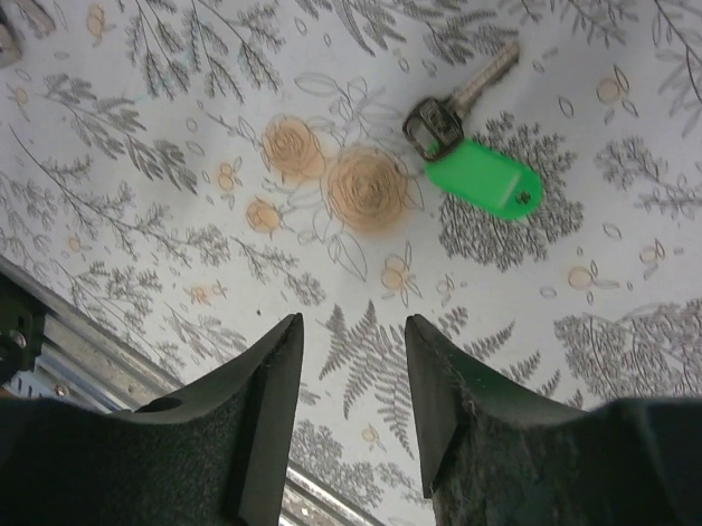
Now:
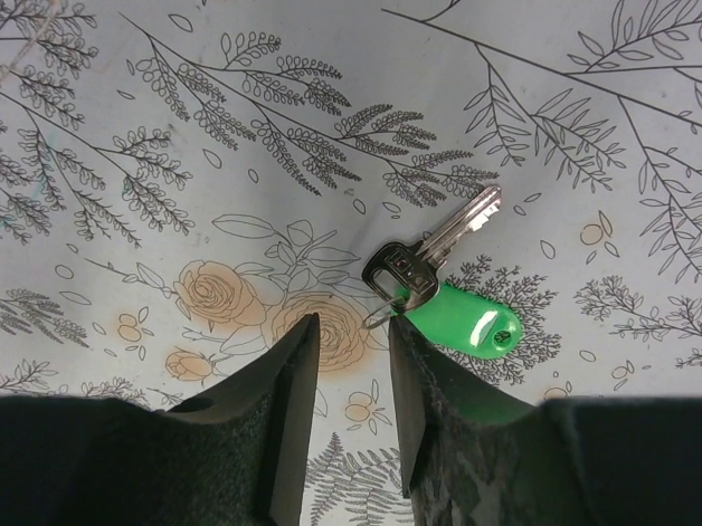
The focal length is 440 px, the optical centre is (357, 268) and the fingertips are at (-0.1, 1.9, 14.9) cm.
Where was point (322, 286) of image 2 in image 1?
[370, 140]
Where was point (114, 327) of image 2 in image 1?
[216, 176]
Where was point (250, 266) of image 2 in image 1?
[318, 120]
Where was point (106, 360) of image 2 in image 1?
[206, 207]
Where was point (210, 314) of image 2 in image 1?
[284, 166]
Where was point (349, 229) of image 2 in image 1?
[394, 86]
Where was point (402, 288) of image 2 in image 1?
[435, 143]
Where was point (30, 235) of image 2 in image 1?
[176, 93]
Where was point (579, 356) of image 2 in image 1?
[603, 232]
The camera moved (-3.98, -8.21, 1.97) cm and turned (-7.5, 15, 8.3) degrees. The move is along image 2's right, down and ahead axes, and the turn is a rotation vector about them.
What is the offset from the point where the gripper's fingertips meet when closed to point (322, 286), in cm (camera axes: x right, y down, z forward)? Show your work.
Same point in image 1: (370, 140)
Lens distortion: small
With the camera's turn undone = (370, 140) rotated by (7.5, -15, -8.3) degrees = (226, 77)
Disparity in y = 77 − 286 = -209 px
Pixels from centre = 77 − 268 = -191 px
Depth = (focal length × move down − pixels from centre × move ahead) ÷ disparity = (440 × (-8.21) − (-191) × 1.97) ÷ (-209) = (-3612.4 − (-376.27)) ÷ (-209) = -3236.13 ÷ (-209) = 15.5 cm
Right of the camera = (x − centre x) × depth ÷ focal length = (322 − 357) × 15.5 ÷ 440 = -1.2 cm
Down from the camera = (y − centre y) × depth ÷ focal length = (286 − 268) × 15.5 ÷ 440 = 0.6 cm
From the fingertips = (right, down, depth) − fingertips = (-1.2, 0.6, 15.5) − (-0.1, 1.9, 14.9) = (-1.1, -1.3, 0.6) cm
Between the fingers? maybe
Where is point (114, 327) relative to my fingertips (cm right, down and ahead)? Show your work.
Same point in image 1: (216, 176)
Lens distortion: small
With the camera's turn undone = (216, 176) rotated by (7.5, -15, -8.3) degrees = (46, 131)
Disparity in y = 131 − 327 = -196 px
Pixels from centre = 131 − 268 = -137 px
Depth = (focal length × move down − pixels from centre × move ahead) ÷ disparity = (440 × (-8.21) − (-137) × 1.97) ÷ (-196) = (-3612.4 − (-269.89)) ÷ (-196) = -3342.51 ÷ (-196) = 17.1 cm
Right of the camera = (x − centre x) × depth ÷ focal length = (114 − 357) × 17.1 ÷ 440 = -9.4 cm
Down from the camera = (y − centre y) × depth ÷ focal length = (327 − 268) × 17.1 ÷ 440 = 2.3 cm
From the fingertips = (right, down, depth) − fingertips = (-9.4, 2.3, 17.1) − (-0.1, 1.9, 14.9) = (-9.3, 0.4, 2.2) cm
Between the fingers? no
